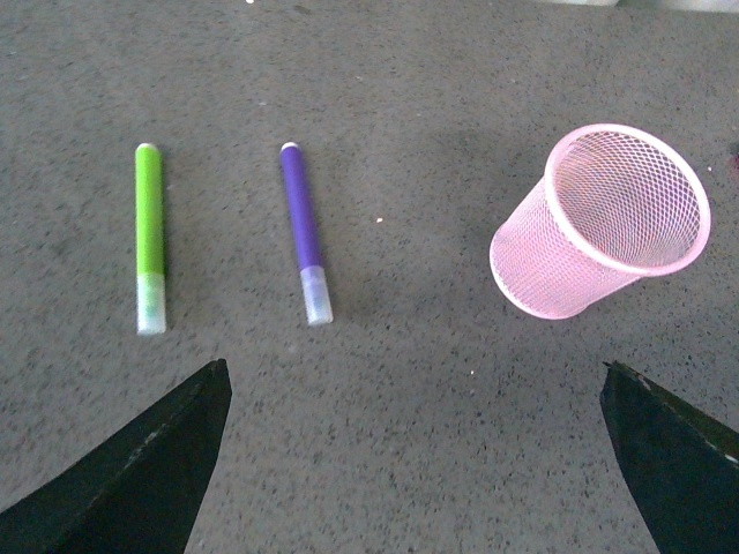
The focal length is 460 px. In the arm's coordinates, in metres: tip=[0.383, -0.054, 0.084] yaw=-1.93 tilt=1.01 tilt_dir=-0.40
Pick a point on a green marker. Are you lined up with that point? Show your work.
Green marker: at (150, 219)
Going straight down, the gripper lands at: (356, 469)
Error right in the picture ≈ -0.138 m
Error up in the picture ≈ 0.143 m
Picture right, in the arm's axes = (cos(yaw), sin(yaw)) = (cos(-1.93), sin(-1.93)) = (-0.352, -0.936)
Picture up, in the arm's axes = (-sin(yaw), cos(yaw)) = (0.936, -0.352)
Move = error right × picture right + error up × picture up = -0.138 × (-0.352, -0.936) + 0.143 × (0.936, -0.352) = (0.182, 0.079) m
Goal = tip + move = (0.383, -0.054) + (0.182, 0.079) = (0.565, 0.025) m
Distance to move = √(0.182² + 0.079²) = 0.198 m
Lined up (within 0.02 m)? 0.198 ≥ 0.02, so no
